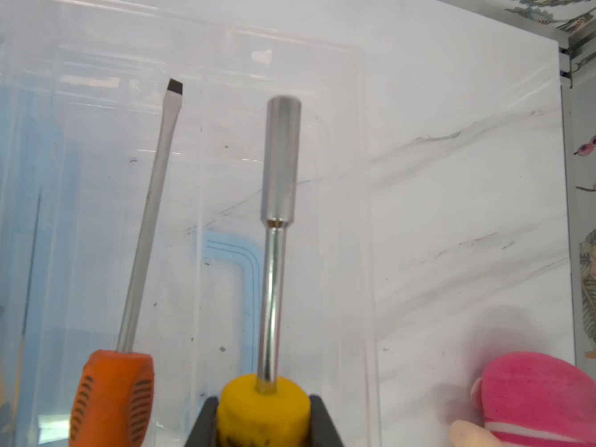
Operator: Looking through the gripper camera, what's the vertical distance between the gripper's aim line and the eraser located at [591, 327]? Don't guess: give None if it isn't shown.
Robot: None
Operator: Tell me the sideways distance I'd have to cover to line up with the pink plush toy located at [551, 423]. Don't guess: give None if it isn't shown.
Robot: Right by 7.5 inches
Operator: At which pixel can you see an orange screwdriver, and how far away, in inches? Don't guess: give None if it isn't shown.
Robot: [116, 409], 3.4 inches
